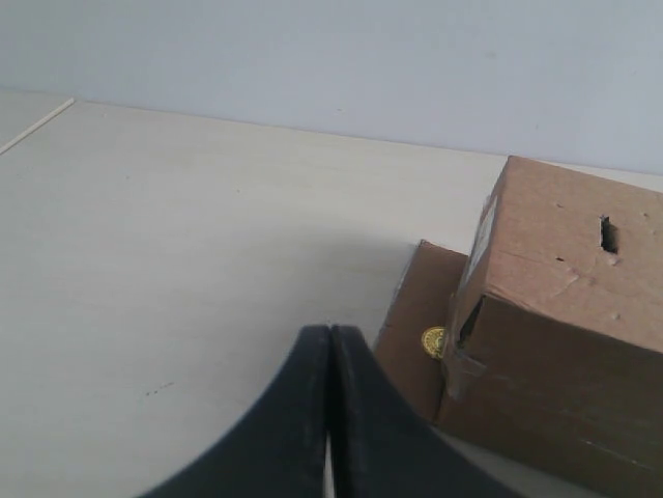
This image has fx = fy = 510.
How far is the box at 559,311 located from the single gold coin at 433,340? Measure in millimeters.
approx 129mm
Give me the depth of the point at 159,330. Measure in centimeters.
Around 36.8cm.
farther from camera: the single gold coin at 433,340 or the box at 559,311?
The more distant is the single gold coin.
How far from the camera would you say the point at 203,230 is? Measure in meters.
Maybe 0.474m.
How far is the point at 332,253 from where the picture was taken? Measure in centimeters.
46.5cm or so.
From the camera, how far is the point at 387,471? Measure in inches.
2.5in or so.
